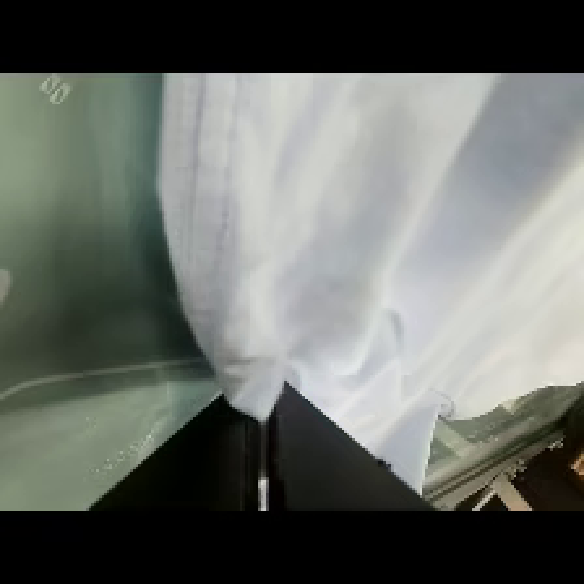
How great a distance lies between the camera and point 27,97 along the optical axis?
0.09 m

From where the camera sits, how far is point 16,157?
3.51 inches

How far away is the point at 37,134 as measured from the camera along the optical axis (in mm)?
89

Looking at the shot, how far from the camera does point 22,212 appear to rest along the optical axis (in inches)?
3.75

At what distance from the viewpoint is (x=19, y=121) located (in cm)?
8.6

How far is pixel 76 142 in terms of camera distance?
9.2 cm

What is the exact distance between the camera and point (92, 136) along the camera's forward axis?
3.67 inches

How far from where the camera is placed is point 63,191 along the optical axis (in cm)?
9.7

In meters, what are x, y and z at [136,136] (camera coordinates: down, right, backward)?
(-0.026, -0.021, -0.097)

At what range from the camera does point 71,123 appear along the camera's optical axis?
90 millimetres
